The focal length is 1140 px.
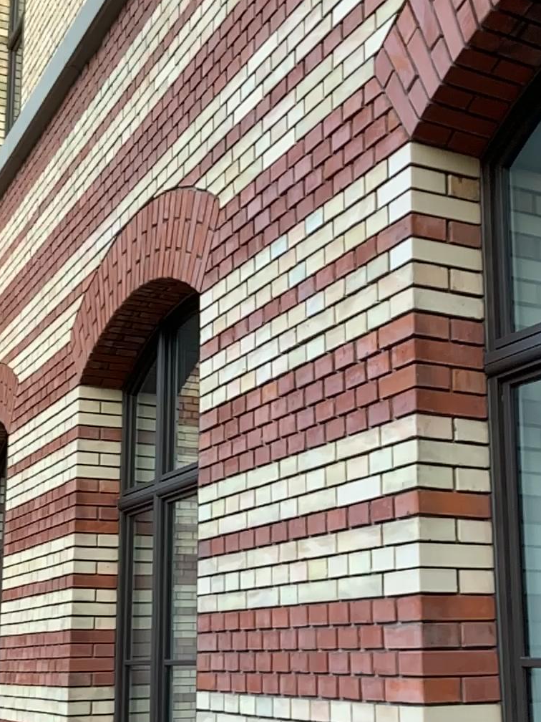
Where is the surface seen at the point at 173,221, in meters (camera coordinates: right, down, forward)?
(-0.42, -0.60, 5.04)

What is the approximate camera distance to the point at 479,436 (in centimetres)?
298

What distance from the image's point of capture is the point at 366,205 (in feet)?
11.1

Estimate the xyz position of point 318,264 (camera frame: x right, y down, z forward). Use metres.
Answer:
(0.15, -0.30, 3.64)

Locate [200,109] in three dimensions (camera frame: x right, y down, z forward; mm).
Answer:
(-290, -1044, 4829)

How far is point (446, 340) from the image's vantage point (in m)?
3.08

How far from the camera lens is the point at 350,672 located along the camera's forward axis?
126 inches

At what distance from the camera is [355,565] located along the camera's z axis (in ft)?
10.6

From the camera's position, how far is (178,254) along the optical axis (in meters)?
4.95

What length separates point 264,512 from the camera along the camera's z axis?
3797 mm

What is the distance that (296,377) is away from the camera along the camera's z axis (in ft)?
12.1

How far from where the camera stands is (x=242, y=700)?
3.82 metres
